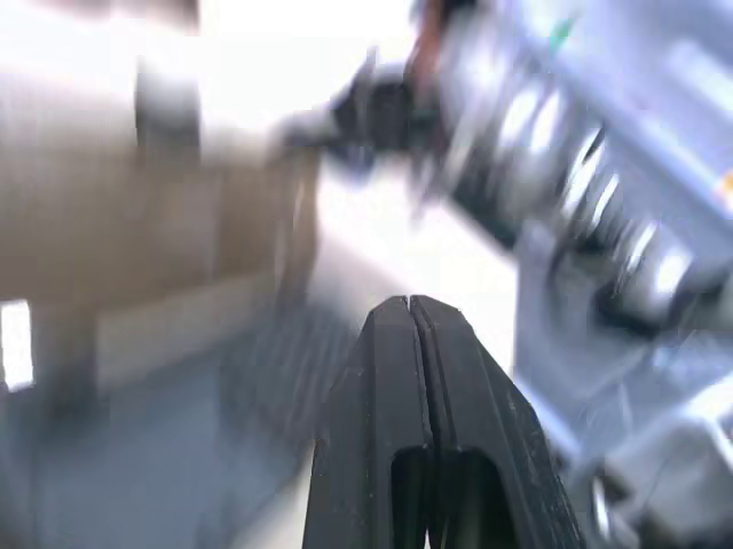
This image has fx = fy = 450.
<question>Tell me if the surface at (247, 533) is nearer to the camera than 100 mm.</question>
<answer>nope</answer>
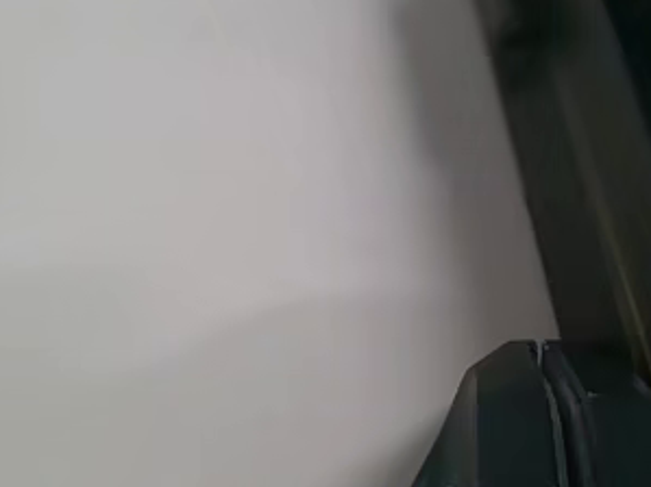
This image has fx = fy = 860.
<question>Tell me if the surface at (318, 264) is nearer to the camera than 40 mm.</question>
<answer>nope</answer>
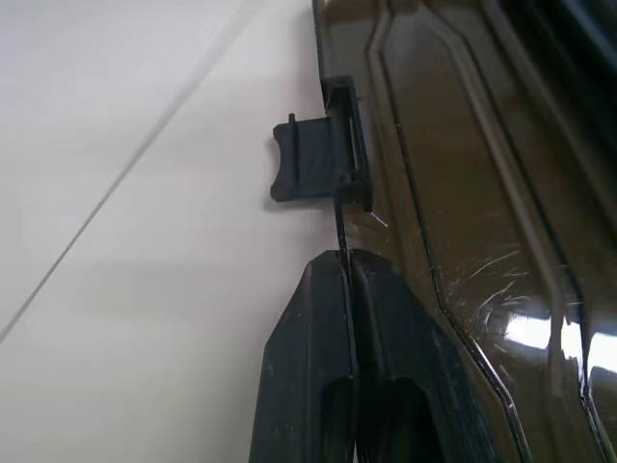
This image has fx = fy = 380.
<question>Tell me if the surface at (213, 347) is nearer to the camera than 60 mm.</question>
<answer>nope</answer>
